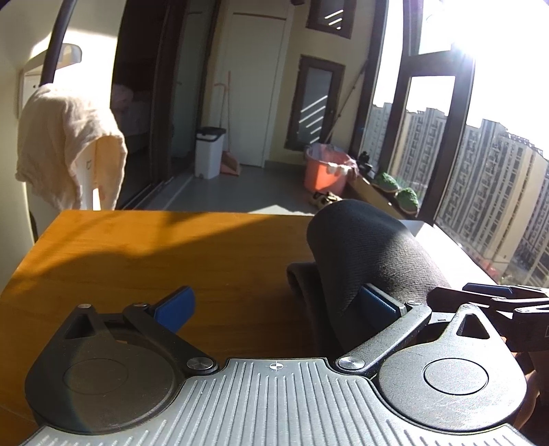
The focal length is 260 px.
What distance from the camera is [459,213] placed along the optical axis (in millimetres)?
1078

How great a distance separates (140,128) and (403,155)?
2.245 m

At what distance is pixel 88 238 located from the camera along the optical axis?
227 mm

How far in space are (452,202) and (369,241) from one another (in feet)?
4.348

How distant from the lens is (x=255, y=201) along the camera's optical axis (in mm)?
1758

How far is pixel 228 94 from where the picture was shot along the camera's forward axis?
2150 millimetres

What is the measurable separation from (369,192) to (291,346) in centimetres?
182.3

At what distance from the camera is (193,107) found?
211.4 cm

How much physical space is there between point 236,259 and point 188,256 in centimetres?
4.8

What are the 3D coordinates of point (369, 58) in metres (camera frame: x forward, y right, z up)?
(2.040, 0.941, 1.684)

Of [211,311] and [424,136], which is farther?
[424,136]

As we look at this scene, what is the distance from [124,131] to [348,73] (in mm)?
2146

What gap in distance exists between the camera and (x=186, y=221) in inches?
11.64

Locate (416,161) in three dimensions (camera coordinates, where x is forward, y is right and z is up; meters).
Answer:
(1.515, 0.955, 0.439)

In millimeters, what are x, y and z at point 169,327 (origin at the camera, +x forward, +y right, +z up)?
(103, -47, -46)

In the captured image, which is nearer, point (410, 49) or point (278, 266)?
point (278, 266)

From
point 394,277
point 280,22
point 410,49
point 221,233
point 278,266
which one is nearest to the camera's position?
point 394,277

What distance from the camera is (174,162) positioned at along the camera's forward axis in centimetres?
200.3

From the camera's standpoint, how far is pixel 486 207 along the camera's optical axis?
913mm

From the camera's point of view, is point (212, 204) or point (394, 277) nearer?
point (394, 277)

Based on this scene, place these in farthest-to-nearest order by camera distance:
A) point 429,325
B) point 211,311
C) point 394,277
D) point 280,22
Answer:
point 280,22, point 211,311, point 394,277, point 429,325

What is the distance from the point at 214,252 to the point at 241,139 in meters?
2.286

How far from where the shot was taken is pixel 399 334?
0.074 m
